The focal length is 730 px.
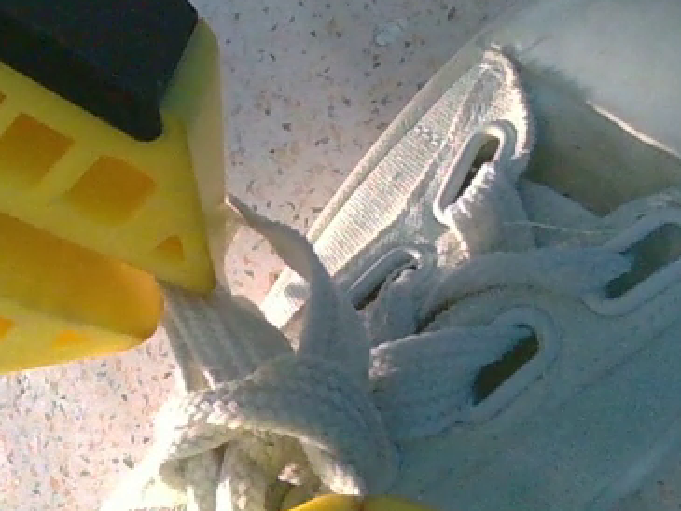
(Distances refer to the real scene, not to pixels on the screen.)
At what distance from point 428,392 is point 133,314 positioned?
2.03 inches

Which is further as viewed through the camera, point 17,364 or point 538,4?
point 538,4

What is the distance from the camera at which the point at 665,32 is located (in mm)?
132

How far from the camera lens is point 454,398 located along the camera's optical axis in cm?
12.2

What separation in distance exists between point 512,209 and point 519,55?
35 millimetres

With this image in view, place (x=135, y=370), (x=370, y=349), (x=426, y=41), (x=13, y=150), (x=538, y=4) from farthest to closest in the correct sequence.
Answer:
(x=135, y=370), (x=426, y=41), (x=538, y=4), (x=370, y=349), (x=13, y=150)

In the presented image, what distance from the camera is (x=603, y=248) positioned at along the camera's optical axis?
125mm

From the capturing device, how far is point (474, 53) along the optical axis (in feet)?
0.52

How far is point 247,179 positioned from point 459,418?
0.13m

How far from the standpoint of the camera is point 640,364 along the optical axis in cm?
12.7

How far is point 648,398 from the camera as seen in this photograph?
128mm

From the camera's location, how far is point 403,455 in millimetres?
120

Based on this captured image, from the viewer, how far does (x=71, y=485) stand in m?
0.24

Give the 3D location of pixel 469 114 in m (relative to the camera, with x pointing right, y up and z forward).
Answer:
(0.027, 0.029, 0.152)

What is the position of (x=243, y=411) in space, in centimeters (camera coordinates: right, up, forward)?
(-1.3, -2.0, 9.5)

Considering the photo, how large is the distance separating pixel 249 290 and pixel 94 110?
0.456ft

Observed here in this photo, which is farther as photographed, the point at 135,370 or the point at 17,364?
the point at 135,370

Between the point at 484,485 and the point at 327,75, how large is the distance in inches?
5.45

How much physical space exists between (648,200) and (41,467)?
21.7 centimetres

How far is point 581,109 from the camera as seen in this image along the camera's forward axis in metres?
0.14

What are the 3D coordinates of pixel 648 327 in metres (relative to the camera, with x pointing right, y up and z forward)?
(0.053, -0.012, 0.125)

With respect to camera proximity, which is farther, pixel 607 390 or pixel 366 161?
pixel 366 161

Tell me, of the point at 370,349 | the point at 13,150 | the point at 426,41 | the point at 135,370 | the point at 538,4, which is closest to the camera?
the point at 13,150
